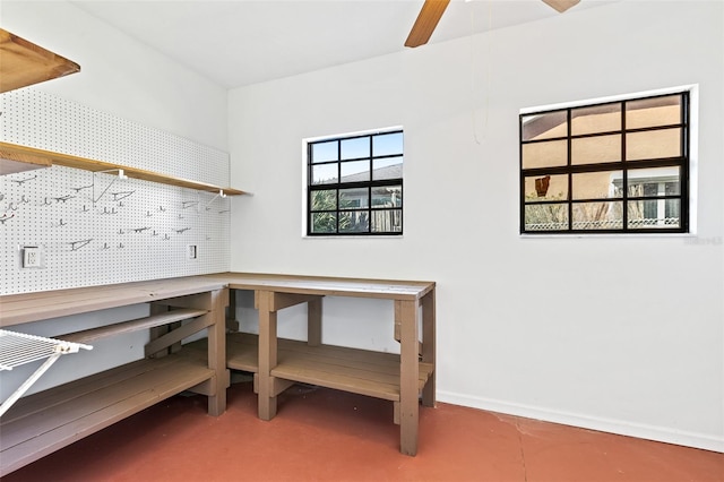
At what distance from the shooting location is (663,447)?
79.9 inches

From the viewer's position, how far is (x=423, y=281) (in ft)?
8.62

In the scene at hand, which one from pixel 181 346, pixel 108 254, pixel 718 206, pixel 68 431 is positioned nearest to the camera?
pixel 68 431

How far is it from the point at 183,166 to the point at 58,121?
2.91 feet

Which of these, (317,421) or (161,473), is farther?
(317,421)

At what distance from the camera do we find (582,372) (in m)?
2.24

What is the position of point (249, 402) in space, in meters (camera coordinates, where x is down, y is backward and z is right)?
(1.22, -2.58, -0.85)

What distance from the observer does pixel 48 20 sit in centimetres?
205

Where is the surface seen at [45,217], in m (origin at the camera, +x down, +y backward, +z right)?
(-0.14, -2.03, -1.88)

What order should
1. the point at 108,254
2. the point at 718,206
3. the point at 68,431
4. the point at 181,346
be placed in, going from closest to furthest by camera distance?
the point at 68,431 → the point at 718,206 → the point at 108,254 → the point at 181,346

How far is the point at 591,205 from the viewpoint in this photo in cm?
234

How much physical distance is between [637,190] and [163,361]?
354 centimetres

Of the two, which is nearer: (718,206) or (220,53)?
(718,206)

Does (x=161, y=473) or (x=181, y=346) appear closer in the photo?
(x=161, y=473)

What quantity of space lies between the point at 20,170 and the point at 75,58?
120 cm

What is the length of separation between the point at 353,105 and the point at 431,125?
2.29 ft

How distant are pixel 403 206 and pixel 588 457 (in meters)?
1.94

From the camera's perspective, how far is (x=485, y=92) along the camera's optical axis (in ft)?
8.02

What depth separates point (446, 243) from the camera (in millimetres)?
2562

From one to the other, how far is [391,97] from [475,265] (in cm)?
147

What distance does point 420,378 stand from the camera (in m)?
2.25

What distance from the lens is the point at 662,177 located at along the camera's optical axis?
7.19ft

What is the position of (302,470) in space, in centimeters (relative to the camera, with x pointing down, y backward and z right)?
(122, -182, -32)
